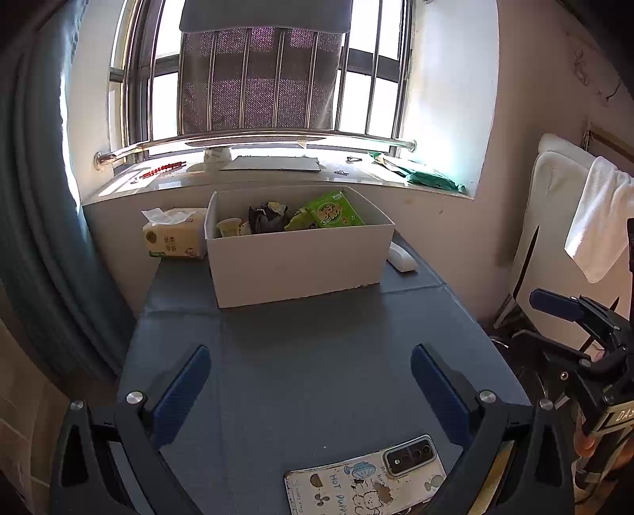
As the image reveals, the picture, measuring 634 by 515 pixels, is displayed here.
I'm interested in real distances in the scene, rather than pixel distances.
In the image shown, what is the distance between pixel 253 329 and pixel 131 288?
529mm

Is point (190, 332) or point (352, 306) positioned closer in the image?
point (190, 332)

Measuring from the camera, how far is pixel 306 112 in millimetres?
796

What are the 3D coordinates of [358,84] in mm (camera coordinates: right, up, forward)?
(187, 762, 748)

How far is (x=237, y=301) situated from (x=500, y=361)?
441mm

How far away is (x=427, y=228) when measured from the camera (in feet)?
2.24

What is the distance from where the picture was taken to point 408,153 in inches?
38.28

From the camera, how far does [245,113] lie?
758 mm

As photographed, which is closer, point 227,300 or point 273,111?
point 227,300

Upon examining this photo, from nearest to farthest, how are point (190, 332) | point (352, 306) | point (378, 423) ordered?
point (378, 423), point (190, 332), point (352, 306)

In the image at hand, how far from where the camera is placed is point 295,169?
0.60 metres

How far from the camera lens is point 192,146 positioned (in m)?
0.80

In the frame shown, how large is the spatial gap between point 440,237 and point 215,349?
72.4cm

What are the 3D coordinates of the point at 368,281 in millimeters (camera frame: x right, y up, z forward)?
(100, -13, 426)

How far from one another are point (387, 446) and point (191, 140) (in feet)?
3.46

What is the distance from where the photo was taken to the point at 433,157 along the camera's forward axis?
816mm

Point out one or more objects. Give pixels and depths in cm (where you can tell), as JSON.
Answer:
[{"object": "window sill", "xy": [277, 178]}, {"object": "green snack bag", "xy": [333, 212], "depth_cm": 42.3}, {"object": "cartoon case", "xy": [369, 479], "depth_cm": 16.8}, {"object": "white remote", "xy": [401, 258], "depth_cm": 47.0}, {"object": "tissue pack", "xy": [174, 238], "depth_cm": 41.4}, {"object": "blue-grey table", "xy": [317, 357], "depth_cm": 30.2}]

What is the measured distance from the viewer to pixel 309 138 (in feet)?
2.86
